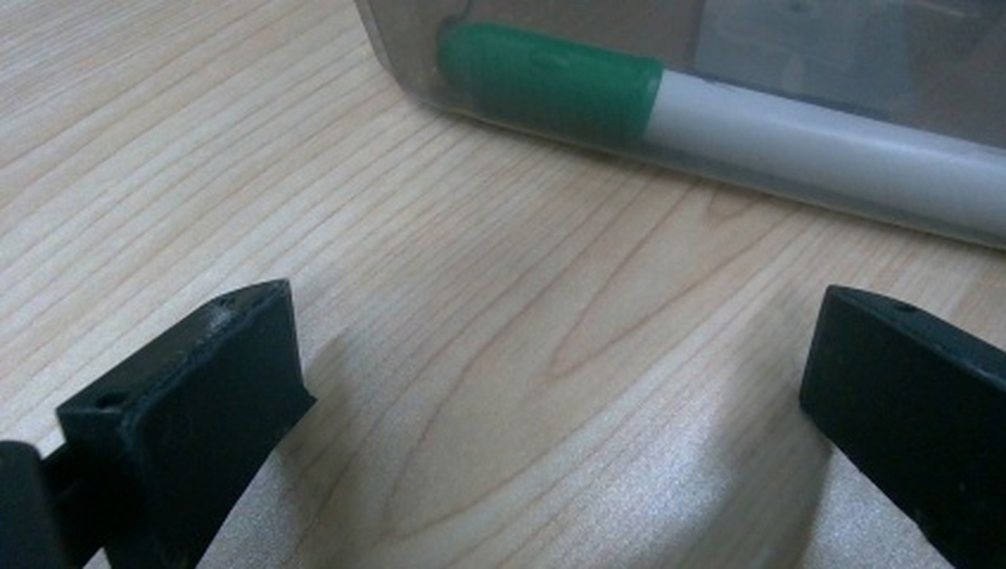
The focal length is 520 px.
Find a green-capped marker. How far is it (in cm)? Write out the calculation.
Pixel: (575, 88)
Edge pixels: (439, 60), (650, 107)
Size in pixels = √((650 - 439)² + (107 - 60)²) = 216 px
Actual size ≈ 4.6 cm
Distance = focal length · actual size / size in pixels = 520 · 4.6 / 216 = 11.1 cm
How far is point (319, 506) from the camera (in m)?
0.090
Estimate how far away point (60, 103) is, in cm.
12.6
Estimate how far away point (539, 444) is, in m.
0.095
